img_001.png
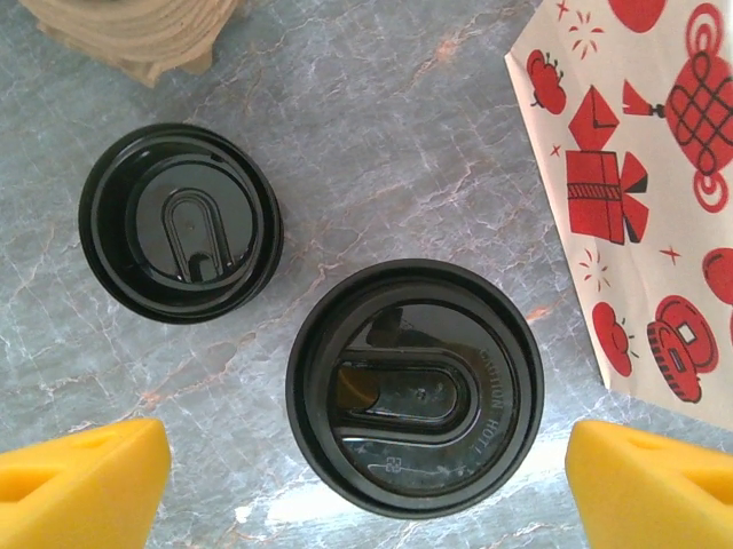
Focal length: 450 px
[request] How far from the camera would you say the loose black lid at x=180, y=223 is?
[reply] Approximately 0.217 m
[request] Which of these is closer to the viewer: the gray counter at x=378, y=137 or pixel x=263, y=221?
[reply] Pixel x=263, y=221
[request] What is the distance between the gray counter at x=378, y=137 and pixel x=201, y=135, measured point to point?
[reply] Approximately 0.109 m
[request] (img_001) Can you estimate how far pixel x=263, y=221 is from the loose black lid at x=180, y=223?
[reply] Approximately 0.047 m
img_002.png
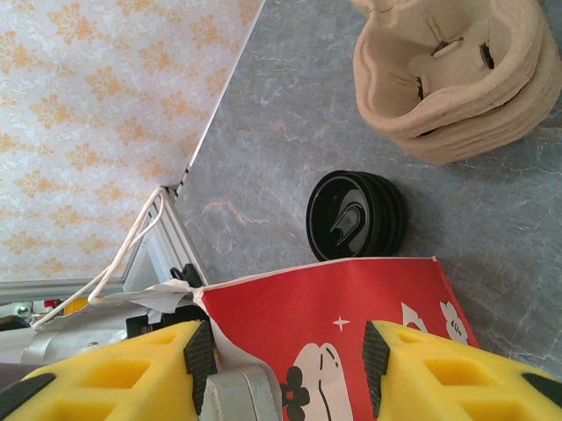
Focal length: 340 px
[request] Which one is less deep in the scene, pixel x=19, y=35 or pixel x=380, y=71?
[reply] Pixel x=380, y=71
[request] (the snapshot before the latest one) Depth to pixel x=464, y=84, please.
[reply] Approximately 0.271 m
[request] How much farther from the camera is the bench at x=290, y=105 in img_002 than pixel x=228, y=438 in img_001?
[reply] 0.201 m
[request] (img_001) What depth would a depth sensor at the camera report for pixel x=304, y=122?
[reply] Approximately 0.267 m
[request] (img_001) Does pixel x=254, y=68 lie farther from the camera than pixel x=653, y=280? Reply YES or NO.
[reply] YES
